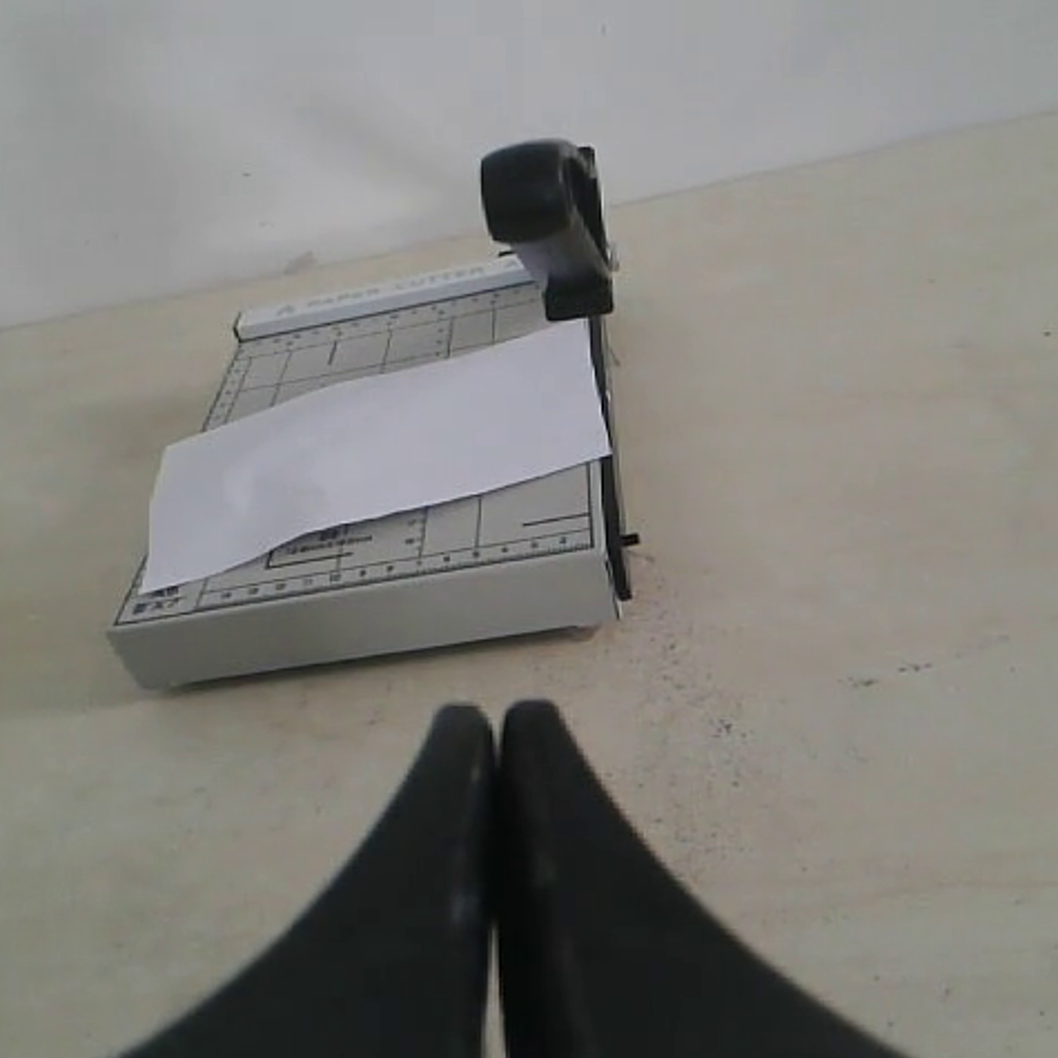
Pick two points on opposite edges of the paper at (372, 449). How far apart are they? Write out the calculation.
Actual size ~ 18.3 cm
Edges: (150, 517), (594, 383)
Size in pixels = sqrt((594 - 150)**2 + (517 - 383)**2) = 464 px
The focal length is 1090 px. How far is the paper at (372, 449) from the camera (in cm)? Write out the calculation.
Depth = focal length * actual size / size in pixels = 1090 * 18.3 / 464 = 43.0 cm
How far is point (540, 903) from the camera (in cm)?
8.0
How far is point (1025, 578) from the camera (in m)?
0.352
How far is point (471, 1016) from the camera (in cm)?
6.6
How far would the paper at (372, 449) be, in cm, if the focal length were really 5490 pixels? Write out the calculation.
Depth = focal length * actual size / size in pixels = 5490 * 18.3 / 464 = 216.5 cm
